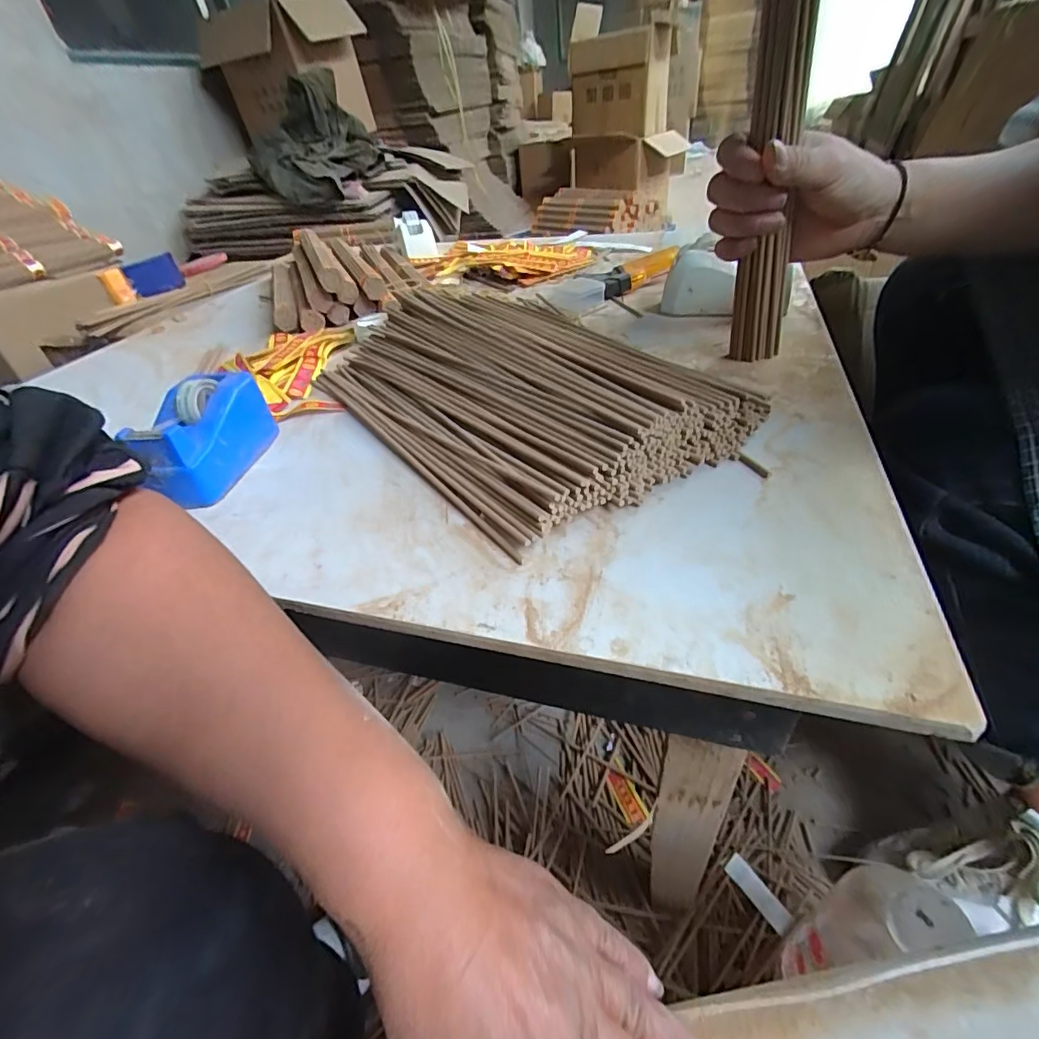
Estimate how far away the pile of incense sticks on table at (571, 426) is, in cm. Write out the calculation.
Opposite edges: (407, 295), (641, 502)
Real size: about 23.1 cm
Apparent size = sqrt((641 - 407)^2 + (502 - 295)^2) = 312 px
Focal length: about 510 px
Distance = focal length * real size / apparent size = 510 * 23.1 / 312 = 37.8 cm
